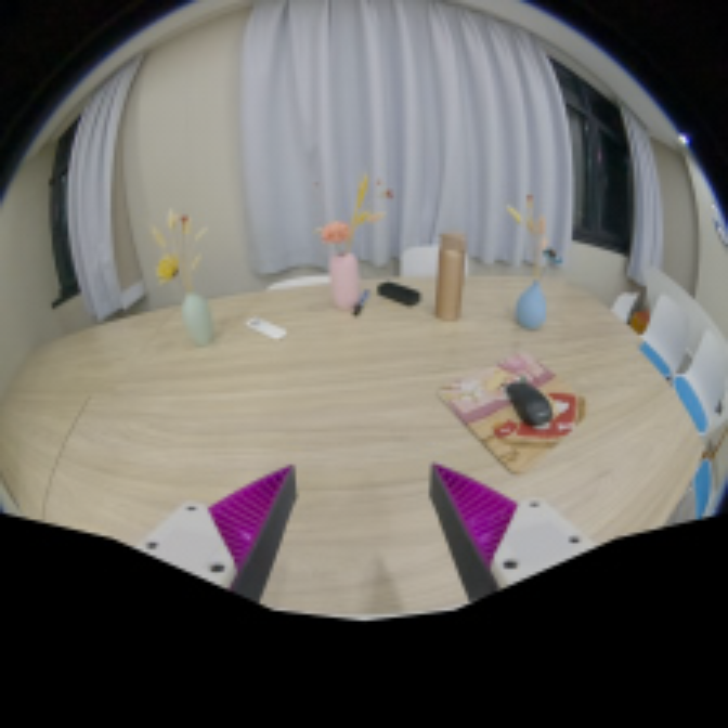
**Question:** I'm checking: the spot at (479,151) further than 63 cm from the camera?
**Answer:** Yes

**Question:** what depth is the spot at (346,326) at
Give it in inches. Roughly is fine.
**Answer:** Around 26 in

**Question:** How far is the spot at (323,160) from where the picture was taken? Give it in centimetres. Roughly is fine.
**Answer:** Around 87 cm

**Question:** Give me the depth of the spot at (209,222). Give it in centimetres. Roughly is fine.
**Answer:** Around 105 cm

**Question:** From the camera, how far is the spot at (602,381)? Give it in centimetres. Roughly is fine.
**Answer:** Around 47 cm

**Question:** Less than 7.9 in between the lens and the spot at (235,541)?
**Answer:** Yes

